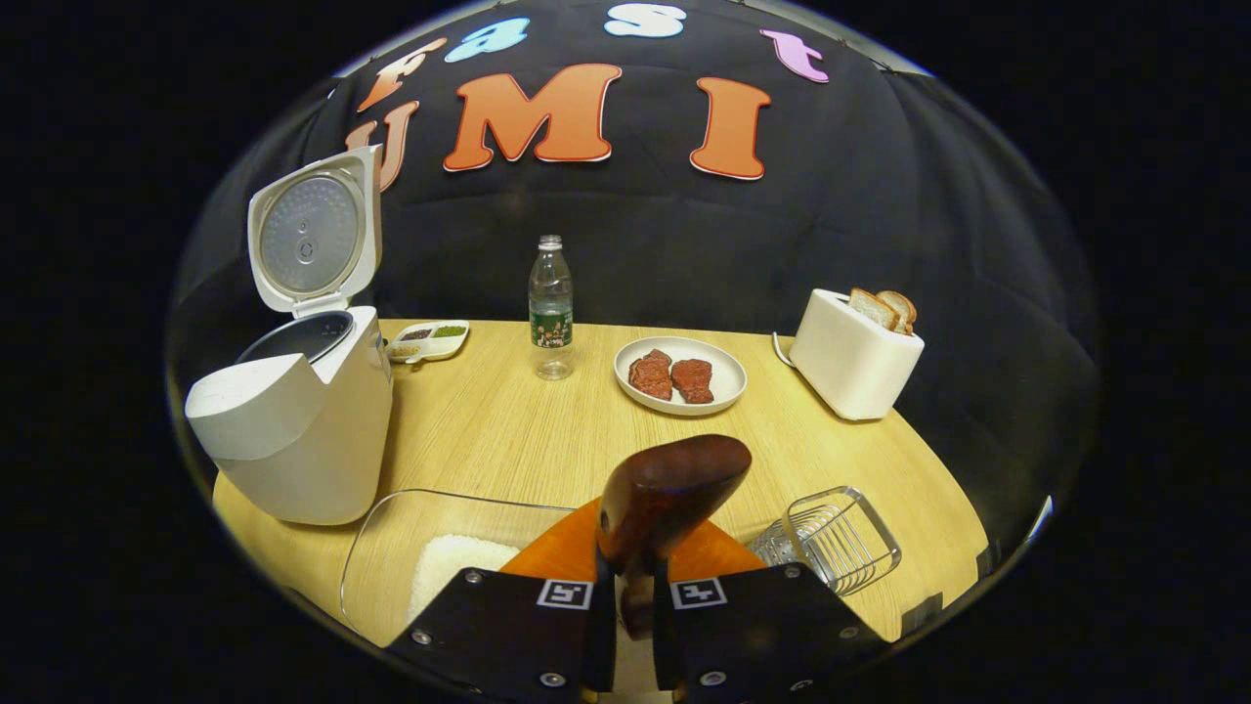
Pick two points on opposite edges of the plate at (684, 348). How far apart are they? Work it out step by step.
Physical size ≈ 18.9 cm
Edge pixels: (616, 375), (746, 375)
Size in pixels = 746 - 616 = 130 px
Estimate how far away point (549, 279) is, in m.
0.375
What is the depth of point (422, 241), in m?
0.549
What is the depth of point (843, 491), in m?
0.165
